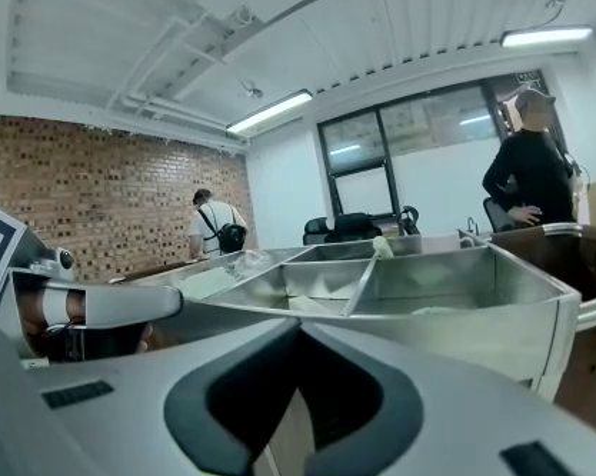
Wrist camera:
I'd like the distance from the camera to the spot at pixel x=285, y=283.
0.49 meters.
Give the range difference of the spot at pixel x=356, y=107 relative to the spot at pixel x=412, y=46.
1.03 meters.
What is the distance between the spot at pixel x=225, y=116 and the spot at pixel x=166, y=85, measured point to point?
1.12 meters.
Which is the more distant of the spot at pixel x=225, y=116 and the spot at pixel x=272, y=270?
The spot at pixel x=225, y=116.
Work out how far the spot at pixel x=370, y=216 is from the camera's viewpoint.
3.08 meters.
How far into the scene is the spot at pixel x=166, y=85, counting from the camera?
1.84 meters.
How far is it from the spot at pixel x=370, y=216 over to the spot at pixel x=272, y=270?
2.88 meters.
